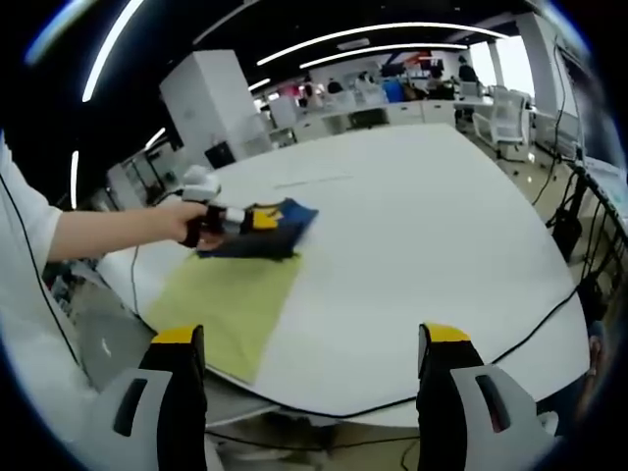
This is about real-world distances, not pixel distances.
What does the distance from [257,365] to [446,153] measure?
752mm

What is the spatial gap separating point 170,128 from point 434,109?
4.078 meters

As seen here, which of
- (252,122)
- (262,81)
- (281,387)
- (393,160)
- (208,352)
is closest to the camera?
(281,387)

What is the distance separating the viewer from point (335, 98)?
2.056 meters

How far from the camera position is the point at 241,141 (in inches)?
113.11

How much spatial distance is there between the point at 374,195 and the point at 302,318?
12.89 inches

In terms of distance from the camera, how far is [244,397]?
20.1 cm

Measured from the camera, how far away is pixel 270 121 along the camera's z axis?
2617 millimetres

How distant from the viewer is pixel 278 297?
0.322m

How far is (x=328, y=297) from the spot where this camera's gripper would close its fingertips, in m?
0.170

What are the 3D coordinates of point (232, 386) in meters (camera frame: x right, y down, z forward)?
(-0.109, 0.207, 0.219)

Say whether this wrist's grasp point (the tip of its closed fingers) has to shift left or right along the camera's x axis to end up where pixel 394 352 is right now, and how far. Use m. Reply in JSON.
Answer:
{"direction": "right", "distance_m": 0.086}

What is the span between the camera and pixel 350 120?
3029 mm

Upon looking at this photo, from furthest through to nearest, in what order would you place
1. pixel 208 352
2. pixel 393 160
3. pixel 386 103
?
pixel 386 103 → pixel 393 160 → pixel 208 352

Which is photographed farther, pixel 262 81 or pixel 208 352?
pixel 262 81

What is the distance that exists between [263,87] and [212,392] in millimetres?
8451

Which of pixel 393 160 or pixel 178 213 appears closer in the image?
pixel 178 213

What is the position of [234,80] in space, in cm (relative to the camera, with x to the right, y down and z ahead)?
(-128.4, -261.8, 260.6)

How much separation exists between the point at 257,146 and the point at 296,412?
3493 millimetres

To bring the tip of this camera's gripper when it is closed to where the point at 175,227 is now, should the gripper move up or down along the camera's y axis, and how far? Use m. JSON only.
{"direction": "up", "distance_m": 0.071}

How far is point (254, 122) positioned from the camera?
2536 millimetres

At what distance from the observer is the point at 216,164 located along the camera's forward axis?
7.787ft

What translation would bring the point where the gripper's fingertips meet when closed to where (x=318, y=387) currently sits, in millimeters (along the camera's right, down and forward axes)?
(-2, 118, 66)

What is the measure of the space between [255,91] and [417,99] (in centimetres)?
674.8

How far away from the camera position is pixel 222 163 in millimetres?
2489

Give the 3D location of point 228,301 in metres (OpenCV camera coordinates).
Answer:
(-0.150, 0.119, 0.346)

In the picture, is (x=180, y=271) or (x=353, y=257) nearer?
(x=353, y=257)
